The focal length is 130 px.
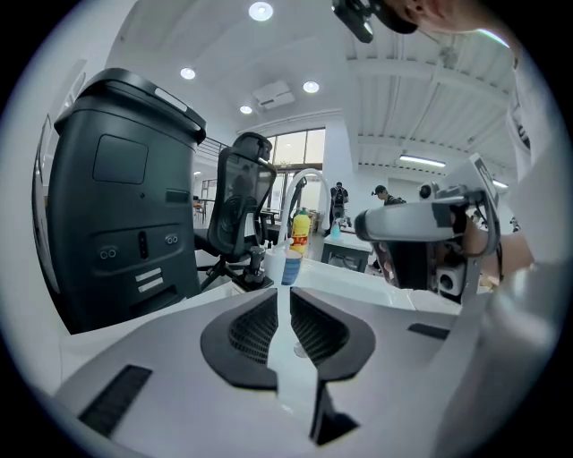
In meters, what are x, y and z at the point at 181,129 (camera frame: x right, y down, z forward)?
(-0.374, -0.344, 0.347)

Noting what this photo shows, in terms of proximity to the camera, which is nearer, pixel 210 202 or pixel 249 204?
pixel 249 204

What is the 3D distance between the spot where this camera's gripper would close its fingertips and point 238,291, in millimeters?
186

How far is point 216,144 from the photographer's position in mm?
5217

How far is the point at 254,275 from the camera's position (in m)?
0.245

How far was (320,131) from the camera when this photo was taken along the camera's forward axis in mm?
5105

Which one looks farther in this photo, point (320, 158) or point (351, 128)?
point (320, 158)

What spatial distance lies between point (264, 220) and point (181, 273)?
90.6 centimetres

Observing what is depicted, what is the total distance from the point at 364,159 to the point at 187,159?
15.964 feet

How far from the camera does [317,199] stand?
5.319 metres

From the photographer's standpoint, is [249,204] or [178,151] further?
[249,204]

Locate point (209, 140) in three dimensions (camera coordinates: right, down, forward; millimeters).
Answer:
(-3326, -3710, 4896)

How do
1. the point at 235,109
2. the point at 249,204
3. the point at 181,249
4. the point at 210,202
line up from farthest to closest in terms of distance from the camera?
1. the point at 235,109
2. the point at 210,202
3. the point at 249,204
4. the point at 181,249

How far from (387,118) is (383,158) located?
2.073 metres

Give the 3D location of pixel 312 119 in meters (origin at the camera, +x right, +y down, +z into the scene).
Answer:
(1.096, -4.392, 4.688)

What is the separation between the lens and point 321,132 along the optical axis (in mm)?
5097

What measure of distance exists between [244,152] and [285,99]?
5563 mm

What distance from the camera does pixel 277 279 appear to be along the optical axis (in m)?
0.326

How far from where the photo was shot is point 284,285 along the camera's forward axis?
370 mm

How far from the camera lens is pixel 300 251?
1.490ft

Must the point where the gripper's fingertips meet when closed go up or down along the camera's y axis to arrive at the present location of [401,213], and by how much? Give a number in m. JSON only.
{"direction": "up", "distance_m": 0.062}

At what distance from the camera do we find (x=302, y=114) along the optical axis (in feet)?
14.510

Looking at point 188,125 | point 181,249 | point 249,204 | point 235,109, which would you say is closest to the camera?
point 188,125

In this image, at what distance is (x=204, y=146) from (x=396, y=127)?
6527 mm

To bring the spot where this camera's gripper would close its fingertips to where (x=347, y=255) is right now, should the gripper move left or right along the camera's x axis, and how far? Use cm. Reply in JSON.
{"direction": "right", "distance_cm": 51.7}

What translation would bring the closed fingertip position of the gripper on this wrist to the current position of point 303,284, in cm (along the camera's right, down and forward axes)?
(5.9, 16.3, 35.4)

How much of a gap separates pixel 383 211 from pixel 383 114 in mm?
2994
